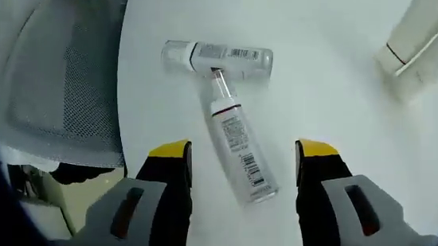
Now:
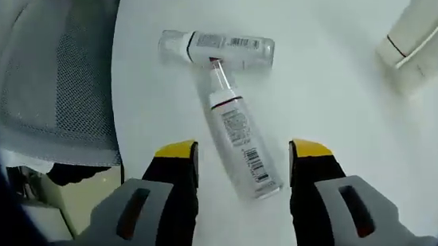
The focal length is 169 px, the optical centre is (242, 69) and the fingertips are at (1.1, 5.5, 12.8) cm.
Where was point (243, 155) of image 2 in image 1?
[240, 161]
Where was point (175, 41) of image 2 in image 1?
[178, 51]
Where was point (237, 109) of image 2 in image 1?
[237, 116]
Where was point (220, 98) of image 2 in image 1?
[221, 106]
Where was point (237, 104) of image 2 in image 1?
[237, 112]
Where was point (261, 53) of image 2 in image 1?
[260, 63]
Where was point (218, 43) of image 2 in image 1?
[219, 54]
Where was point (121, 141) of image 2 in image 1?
[125, 144]
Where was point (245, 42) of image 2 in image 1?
[245, 53]
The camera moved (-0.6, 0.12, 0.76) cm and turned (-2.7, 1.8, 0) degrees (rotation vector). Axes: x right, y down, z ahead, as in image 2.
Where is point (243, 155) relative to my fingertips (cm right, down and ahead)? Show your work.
Same point in image 1: (240, 161)
Lens distortion: too large to triangulate
Estimated depth ≈ 11.5 cm
Right of the camera ≈ 0.0 cm
Down from the camera ≈ 6.5 cm
From the fingertips = (right, down, depth) − fingertips = (0.0, 6.5, 11.5) − (1.1, 5.5, 12.8) = (-1.1, 1.0, -1.3) cm
Would closing now pinch that exact spot? yes
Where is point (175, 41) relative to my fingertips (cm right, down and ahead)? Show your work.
Same point in image 1: (178, 51)
Lens distortion: small
Corrected for the turn = (178, 51) rotated by (2.7, -1.8, 0) degrees = (171, 43)
Parallax in x = 171 − 175 = -4 px, too small to triangulate
Estimated depth ≈ 17.1 cm
Right of the camera ≈ -7.3 cm
Down from the camera ≈ -3.0 cm
From the fingertips = (right, down, depth) − fingertips = (-7.3, -3.0, 17.1) − (1.1, 5.5, 12.8) = (-8.4, -8.5, 4.3) cm
Would closing now pinch that exact spot? no
